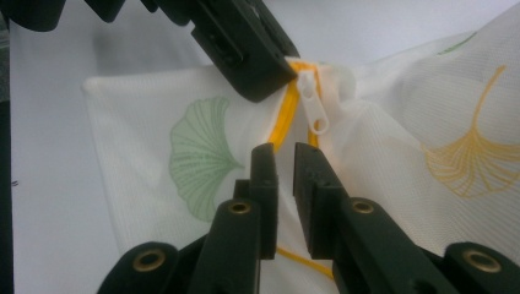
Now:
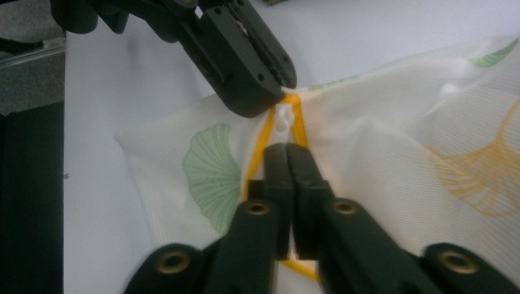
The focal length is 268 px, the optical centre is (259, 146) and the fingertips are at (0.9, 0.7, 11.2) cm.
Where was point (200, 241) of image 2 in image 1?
[177, 237]
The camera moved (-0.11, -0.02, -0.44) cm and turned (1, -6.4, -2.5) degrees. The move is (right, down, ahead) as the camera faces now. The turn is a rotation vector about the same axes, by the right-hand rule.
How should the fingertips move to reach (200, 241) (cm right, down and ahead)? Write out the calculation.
In image 1: (177, 237)
Lens distortion: small
Corrected for the turn = (177, 237) rotated by (-1, 6.4, 2.5) degrees = (205, 237)
Shift in x = 205 - 200 = 5 px, too small to triangulate
Depth by eye ≈ 12.8 cm
Right of the camera = (x - centre x) · depth / focal length = (200 - 259) · 12.8 / 268 = -2.8 cm
Down from the camera = (y - centre y) · depth / focal length = (241 - 146) · 12.8 / 268 = 4.5 cm
Offset = (right, down, depth) - fingertips = (-2.8, 4.5, 12.8) - (0.9, 0.7, 11.2) = (-3.7, 3.8, 1.6) cm
If I closed now, would that point be between the fingertips? no
